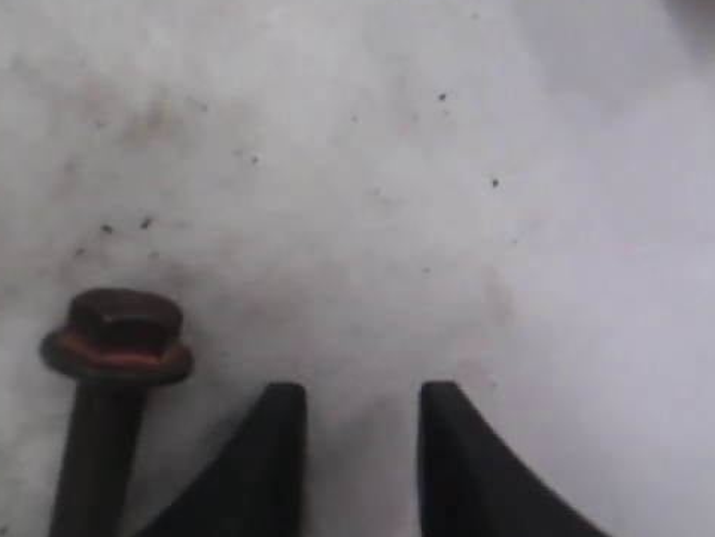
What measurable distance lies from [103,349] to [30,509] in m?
0.031

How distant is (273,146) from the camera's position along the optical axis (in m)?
0.116

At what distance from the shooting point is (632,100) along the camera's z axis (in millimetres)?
138

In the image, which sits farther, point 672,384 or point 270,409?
point 672,384

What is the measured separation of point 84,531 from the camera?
10.8 centimetres

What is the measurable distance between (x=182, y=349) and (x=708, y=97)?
11.2cm

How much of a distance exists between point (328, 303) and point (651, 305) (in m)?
0.068

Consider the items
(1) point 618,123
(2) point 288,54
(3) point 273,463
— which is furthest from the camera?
(1) point 618,123

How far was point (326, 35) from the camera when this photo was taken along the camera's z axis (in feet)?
0.383

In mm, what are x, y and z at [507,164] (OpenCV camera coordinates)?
(27, -19, 131)

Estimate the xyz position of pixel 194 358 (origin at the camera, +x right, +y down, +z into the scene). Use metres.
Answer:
(-0.026, 0.014, 0.117)

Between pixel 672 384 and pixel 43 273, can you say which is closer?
pixel 43 273

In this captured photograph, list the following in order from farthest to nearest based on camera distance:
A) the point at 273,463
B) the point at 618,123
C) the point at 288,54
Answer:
the point at 618,123, the point at 288,54, the point at 273,463

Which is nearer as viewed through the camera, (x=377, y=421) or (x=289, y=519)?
(x=289, y=519)

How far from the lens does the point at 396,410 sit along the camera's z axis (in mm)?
130

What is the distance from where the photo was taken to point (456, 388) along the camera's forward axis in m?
0.114

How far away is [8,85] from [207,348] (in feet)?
0.158

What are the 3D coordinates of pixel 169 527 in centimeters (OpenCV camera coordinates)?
(-1.9, 2.6, 7.7)

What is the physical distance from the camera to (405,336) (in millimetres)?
129

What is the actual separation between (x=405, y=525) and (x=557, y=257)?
56 mm

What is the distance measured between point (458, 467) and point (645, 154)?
0.265 feet

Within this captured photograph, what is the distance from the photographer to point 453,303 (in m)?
0.131

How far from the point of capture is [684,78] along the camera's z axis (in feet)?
0.465
